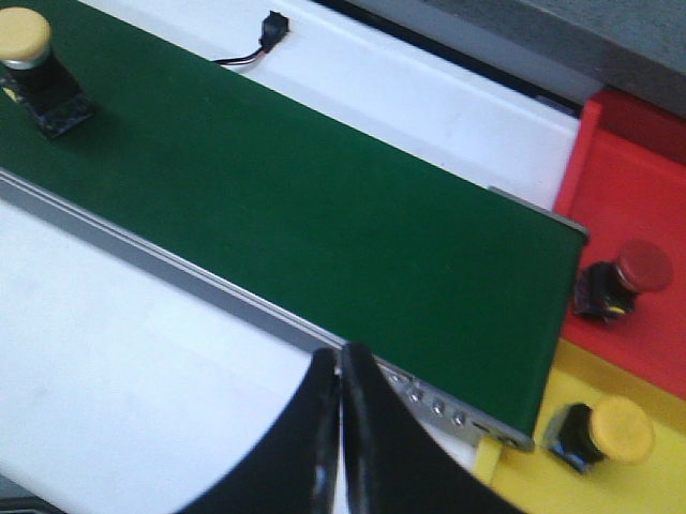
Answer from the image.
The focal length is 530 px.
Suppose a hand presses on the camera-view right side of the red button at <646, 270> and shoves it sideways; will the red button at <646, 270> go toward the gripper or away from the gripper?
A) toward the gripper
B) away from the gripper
A) toward the gripper

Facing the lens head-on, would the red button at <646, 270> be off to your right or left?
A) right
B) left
B) left

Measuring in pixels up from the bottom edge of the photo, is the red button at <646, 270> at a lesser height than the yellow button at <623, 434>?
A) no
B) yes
A) no

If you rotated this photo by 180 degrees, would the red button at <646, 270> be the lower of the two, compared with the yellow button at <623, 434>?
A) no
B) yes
B) yes

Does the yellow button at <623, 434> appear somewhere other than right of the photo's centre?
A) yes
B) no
B) no

